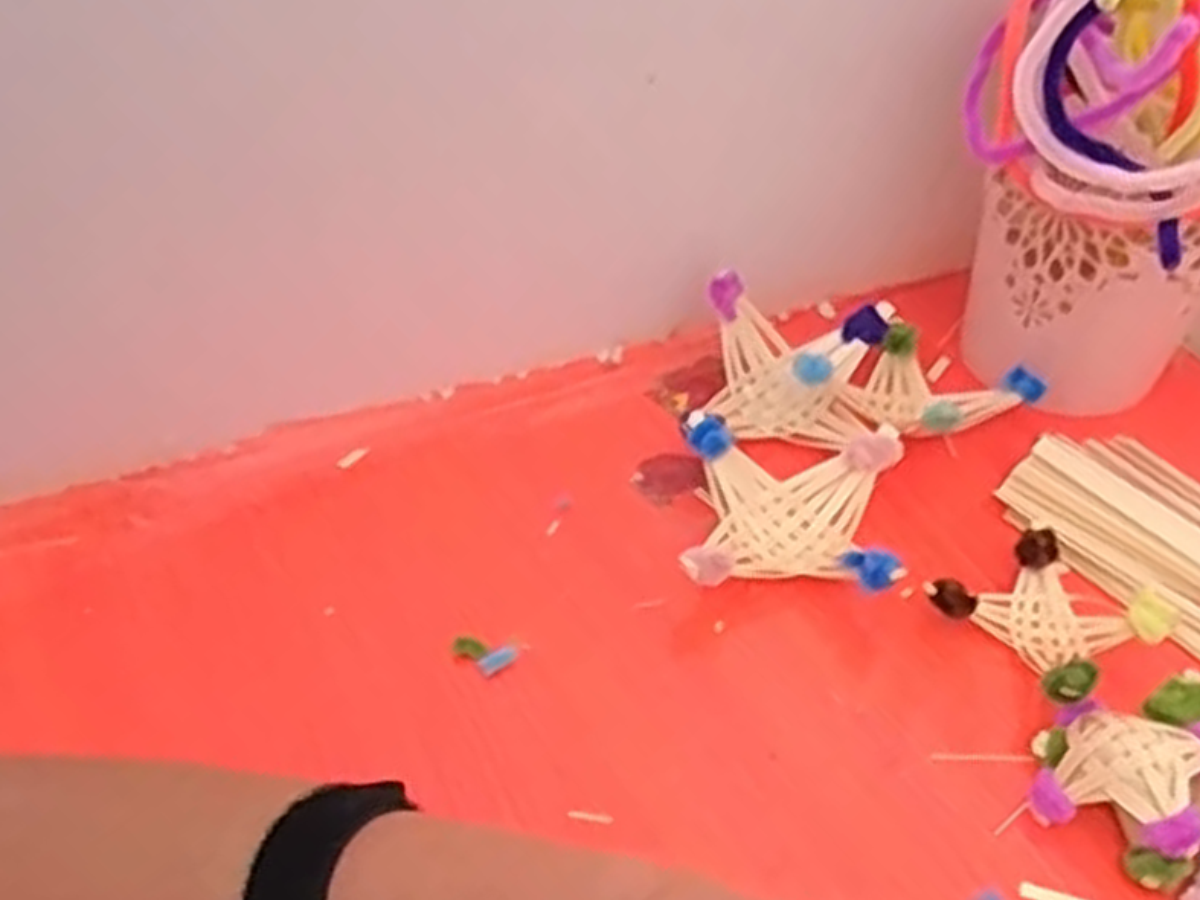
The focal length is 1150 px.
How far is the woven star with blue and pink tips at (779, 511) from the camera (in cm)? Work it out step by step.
Endpoints: (680, 562), (901, 563)
True span ≈ 9.0 cm
Apparent span = sqrt((901 - 680)^2 + (563 - 562)^2) = 221 px
Depth = focal length * true span / apparent span = 1150 * 9.0 / 221 = 46.8 cm
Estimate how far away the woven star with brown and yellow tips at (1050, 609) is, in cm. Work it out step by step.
Endpoints: (925, 587), (1176, 624)
True span ≈ 9.7 cm
Apparent span = sqrt((1176 - 925)^2 + (624 - 587)^2) = 254 px
Depth = focal length * true span / apparent span = 1150 * 9.7 / 254 = 43.9 cm
